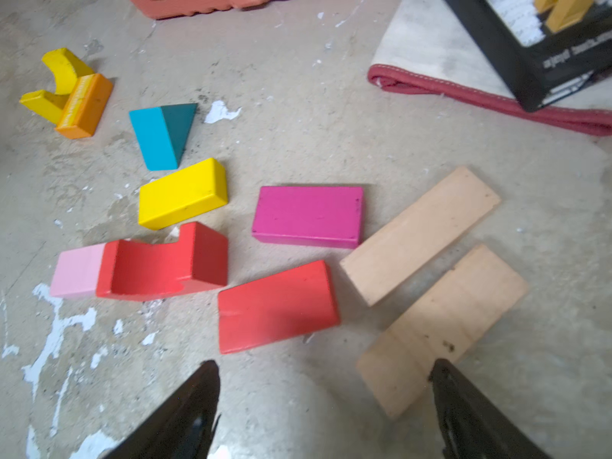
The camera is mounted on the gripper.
(1) How far is pixel (91, 415) from me, looking through this camera? Round it.
Solution: Approximately 16 cm.
(2) How far is pixel (479, 253) from me, looking through this camera? Round it.
Solution: Approximately 11 cm.
(3) How far is pixel (414, 129) from me, looking through this camera? Round it.
Solution: Approximately 15 cm.
(4) How far is pixel (274, 91) from me, looking through this camera? Round it.
Solution: Approximately 20 cm.
(5) How far is pixel (88, 196) from me, looking through this camera? Round it.
Solution: Approximately 22 cm.
(6) How far is pixel (102, 332) from me, looking through this camera? Round it.
Solution: Approximately 18 cm.
(7) How far away from the viewer does pixel (70, 364) sit? Round it.
Solution: Approximately 18 cm.
(8) If you measured straight from pixel (91, 415) to pixel (274, 91) with a ruler, what would you get? Round it.
Solution: Approximately 23 cm.
